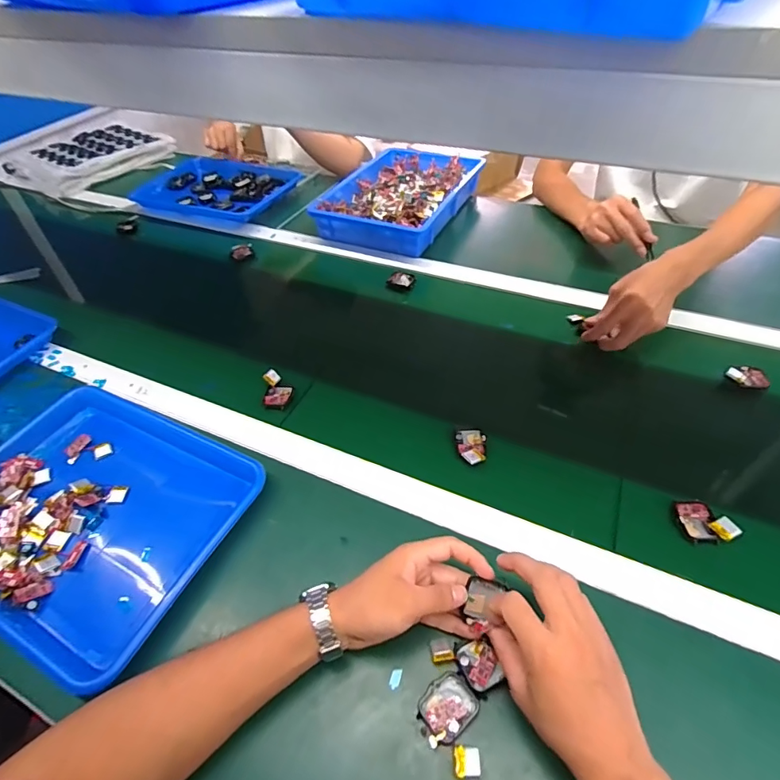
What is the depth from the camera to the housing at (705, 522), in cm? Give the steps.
Edges: (673, 504), (742, 534)
Actual span parallel to the image plane ≈ 7.8 cm
Span in pixels = √((742 - 673)² + (534 - 504)²) = 75 px
Focal length ≈ 450 px
Distance from the camera = focal length · actual span / span in pixels = 450 · 7.8 / 75 = 46.8 cm
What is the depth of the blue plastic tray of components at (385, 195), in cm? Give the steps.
Edges: (307, 211), (485, 161)
Actual span parallel to the image plane ≈ 38.8 cm
Span in pixels = √((485 - 307)² + (211 - 161)²) = 185 px
Distance from the camera = focal length · actual span / span in pixels = 450 · 38.8 / 185 = 94.4 cm
